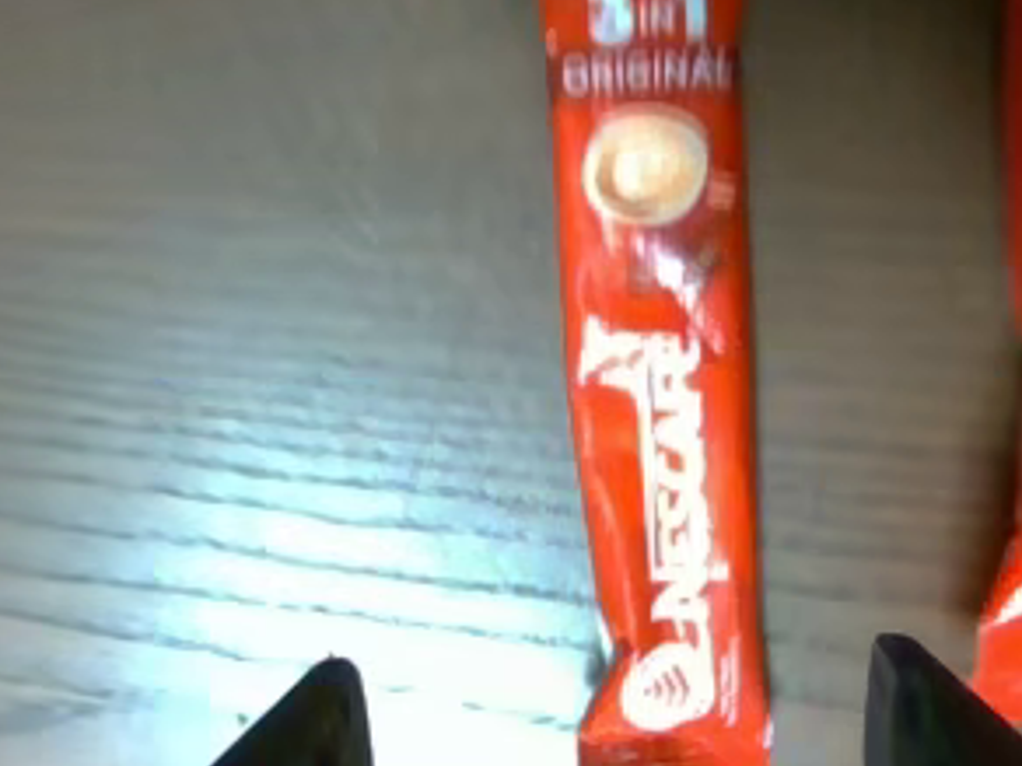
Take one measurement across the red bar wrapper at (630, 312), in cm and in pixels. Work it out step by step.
Actual size ≈ 2.8 cm
Opposite edges: (565, 314), (747, 310)
Apparent size = √((747 − 565)² + (314 − 310)²) = 182 px
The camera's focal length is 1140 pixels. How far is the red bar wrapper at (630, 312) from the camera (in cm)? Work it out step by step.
Depth = focal length × actual size ÷ apparent size = 1140 × 2.8 ÷ 182 = 17.5 cm
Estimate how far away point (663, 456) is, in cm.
17.8
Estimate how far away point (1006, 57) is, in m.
0.166
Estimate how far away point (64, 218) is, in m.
0.183
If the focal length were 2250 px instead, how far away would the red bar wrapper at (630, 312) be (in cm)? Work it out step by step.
Depth = focal length × actual size ÷ apparent size = 2250 × 2.8 ÷ 182 = 34.6 cm
